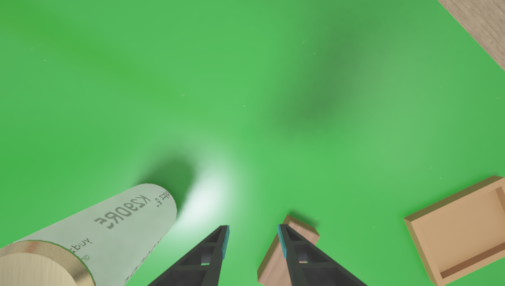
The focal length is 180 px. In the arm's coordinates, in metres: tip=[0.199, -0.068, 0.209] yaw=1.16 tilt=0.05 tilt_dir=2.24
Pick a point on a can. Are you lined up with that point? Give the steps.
Can: at (93, 242)
Going straight down, the gripper lands at: (250, 176)
Offset right in the image ~ -0.097 m
Offset up in the image ~ -0.014 m
Image right, in the arm's axes = (cos(yaw), sin(yaw)) = (cos(1.16), sin(1.16)) = (0.399, 0.917)
Image up, in the arm's axes = (-sin(yaw), cos(yaw)) = (-0.917, 0.399)
Move = offset right * image right + offset up * image up = -0.097 * (0.399, 0.917) + (-0.014) * (-0.917, 0.399) = (-0.026, -0.095) m
Goal = tip + move = (0.199, -0.068) + (-0.026, -0.095) = (0.173, -0.163) m
Distance to move = sqrt((-0.026)**2 + (-0.095)**2) = 0.098 m
Lined up (within 0.02 m)? 0.098 >= 0.02, so no
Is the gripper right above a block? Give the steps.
Block: at (274, 259)
Going straight down, the gripper lands at: (250, 176)
Offset right in the image ~ 0.026 m
Offset up in the image ~ -0.090 m
Image right, in the arm's axes = (cos(yaw), sin(yaw)) = (cos(1.16), sin(1.16)) = (0.399, 0.917)
Image up, in the arm's axes = (-sin(yaw), cos(yaw)) = (-0.917, 0.399)
Move = offset right * image right + offset up * image up = 0.026 * (0.399, 0.917) + (-0.090) * (-0.917, 0.399) = (0.093, -0.012) m
Goal = tip + move = (0.199, -0.068) + (0.093, -0.012) = (0.292, -0.080) m
Distance to move = sqrt(0.093**2 + (-0.012)**2) = 0.094 m
Lined up (within 0.02 m)? 0.094 >= 0.02, so no
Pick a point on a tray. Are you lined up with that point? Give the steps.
Tray: at (461, 231)
Going straight down, the gripper lands at: (250, 176)
Offset right in the image ~ 0.260 m
Offset up in the image ~ -0.073 m
Image right, in the arm's axes = (cos(yaw), sin(yaw)) = (cos(1.16), sin(1.16)) = (0.399, 0.917)
Image up, in the arm's axes = (-sin(yaw), cos(yaw)) = (-0.917, 0.399)
Move = offset right * image right + offset up * image up = 0.260 * (0.399, 0.917) + (-0.073) * (-0.917, 0.399) = (0.171, 0.209) m
Goal = tip + move = (0.199, -0.068) + (0.171, 0.209) = (0.370, 0.141) m
Distance to move = sqrt(0.171**2 + 0.209**2) = 0.270 m
Lined up (within 0.02 m)? 0.270 >= 0.02, so no
